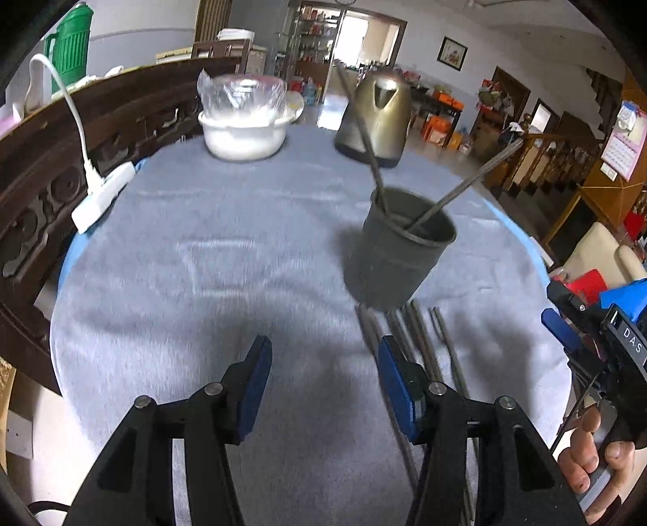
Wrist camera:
What distance is the golden kettle at 375,117 from the camera at? (Unit: cm) Answer in JSON.
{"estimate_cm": 41.4}

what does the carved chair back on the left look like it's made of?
It looks like dark wood.

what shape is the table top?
It's rounded, roughly a circle or oval.

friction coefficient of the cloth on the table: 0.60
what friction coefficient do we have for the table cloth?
0.60

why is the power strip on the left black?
It isn't black, the power strip on the left is white.

